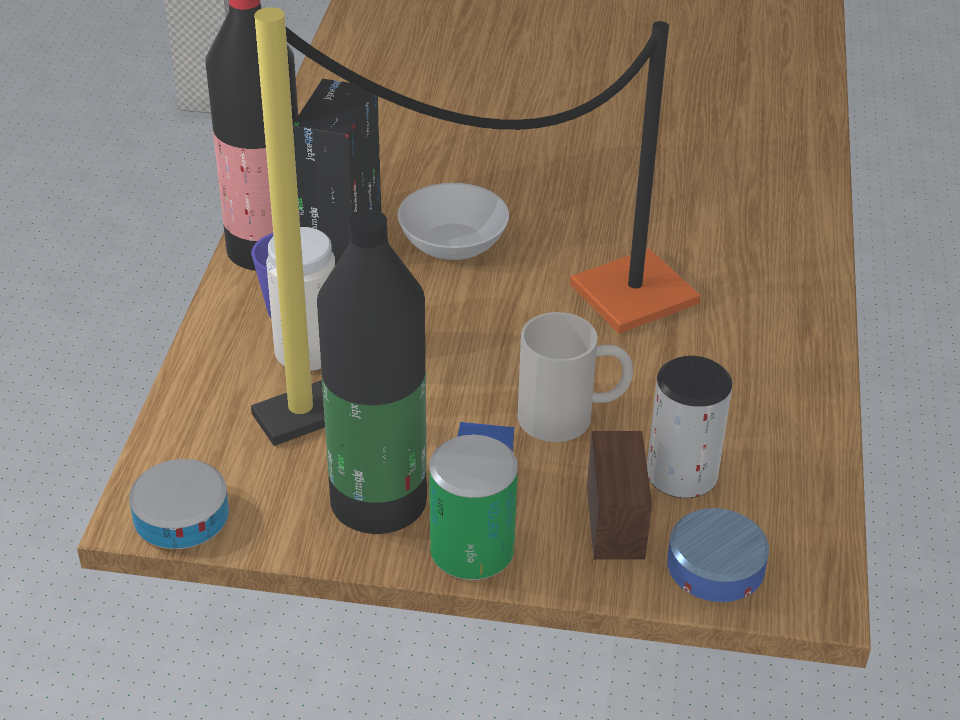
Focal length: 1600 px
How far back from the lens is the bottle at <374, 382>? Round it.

1.3 meters.

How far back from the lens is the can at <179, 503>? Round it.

1.4 meters.

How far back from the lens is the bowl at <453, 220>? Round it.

1.8 meters.

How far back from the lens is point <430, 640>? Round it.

2.3 meters.

